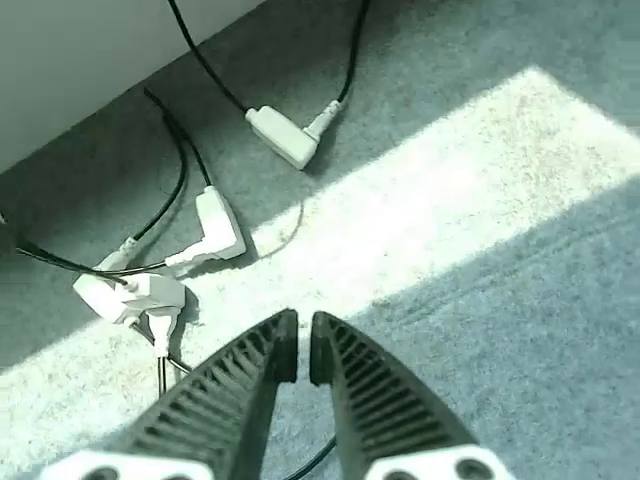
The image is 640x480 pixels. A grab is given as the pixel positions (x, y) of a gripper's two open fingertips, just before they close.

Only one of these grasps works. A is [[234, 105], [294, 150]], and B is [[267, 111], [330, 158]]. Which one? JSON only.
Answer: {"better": "B", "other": "finger_hits_object"}

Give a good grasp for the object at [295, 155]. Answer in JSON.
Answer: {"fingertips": [[278, 107], [321, 180]]}

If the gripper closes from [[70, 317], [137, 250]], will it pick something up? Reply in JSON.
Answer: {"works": true}

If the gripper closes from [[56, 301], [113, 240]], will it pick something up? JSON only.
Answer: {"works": true}

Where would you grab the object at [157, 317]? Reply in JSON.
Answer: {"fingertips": [[86, 325], [136, 256]]}

